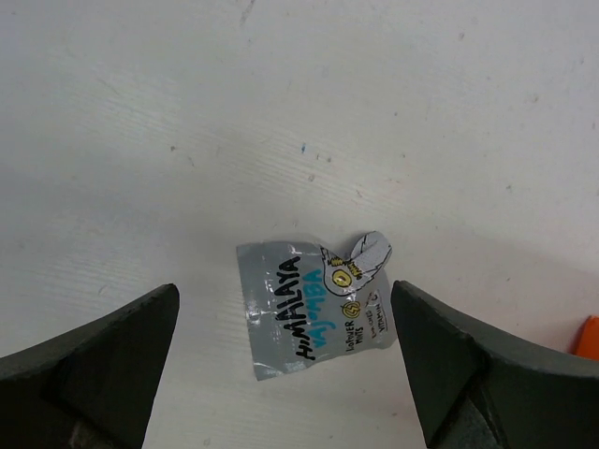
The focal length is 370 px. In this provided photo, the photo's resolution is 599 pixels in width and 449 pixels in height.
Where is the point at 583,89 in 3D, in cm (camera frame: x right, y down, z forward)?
(21.2, -10.5, 27.5)

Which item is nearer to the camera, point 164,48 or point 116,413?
point 116,413

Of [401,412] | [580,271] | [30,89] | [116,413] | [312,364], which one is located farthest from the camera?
[580,271]

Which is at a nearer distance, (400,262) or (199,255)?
(199,255)

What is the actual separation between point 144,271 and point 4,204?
8.1 centimetres

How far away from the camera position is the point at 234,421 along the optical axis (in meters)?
0.24

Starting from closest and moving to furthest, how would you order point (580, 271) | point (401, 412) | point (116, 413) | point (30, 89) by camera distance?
point (116, 413) < point (30, 89) < point (401, 412) < point (580, 271)

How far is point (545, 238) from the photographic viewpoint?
28.3 cm

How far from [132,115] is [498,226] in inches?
10.20

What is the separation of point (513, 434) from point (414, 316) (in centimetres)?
5.5

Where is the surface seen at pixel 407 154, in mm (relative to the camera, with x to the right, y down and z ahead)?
(69, -49, 247)

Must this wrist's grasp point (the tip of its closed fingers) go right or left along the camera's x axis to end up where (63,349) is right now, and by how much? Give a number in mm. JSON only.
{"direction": "left", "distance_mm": 48}

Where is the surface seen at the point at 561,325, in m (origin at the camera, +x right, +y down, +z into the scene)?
(0.211, 0.081, 0.298)

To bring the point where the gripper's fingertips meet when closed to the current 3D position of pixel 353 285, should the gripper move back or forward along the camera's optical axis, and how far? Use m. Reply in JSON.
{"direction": "forward", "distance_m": 0.079}

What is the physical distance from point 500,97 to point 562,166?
0.255 feet

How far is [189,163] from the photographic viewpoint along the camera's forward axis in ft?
0.71

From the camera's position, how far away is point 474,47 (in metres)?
0.25

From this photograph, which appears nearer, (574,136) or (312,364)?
(312,364)

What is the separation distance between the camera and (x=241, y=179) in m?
0.22

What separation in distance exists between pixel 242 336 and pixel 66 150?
0.15 m

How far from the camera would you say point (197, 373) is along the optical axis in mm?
231

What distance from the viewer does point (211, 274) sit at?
226 millimetres

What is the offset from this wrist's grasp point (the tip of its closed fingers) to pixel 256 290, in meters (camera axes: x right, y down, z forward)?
(-0.023, 0.016, 0.084)

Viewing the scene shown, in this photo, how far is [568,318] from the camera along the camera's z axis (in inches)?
11.76

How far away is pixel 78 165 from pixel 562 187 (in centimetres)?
33.8

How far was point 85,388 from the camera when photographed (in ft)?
0.27

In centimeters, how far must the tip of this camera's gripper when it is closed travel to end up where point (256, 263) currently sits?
8.4
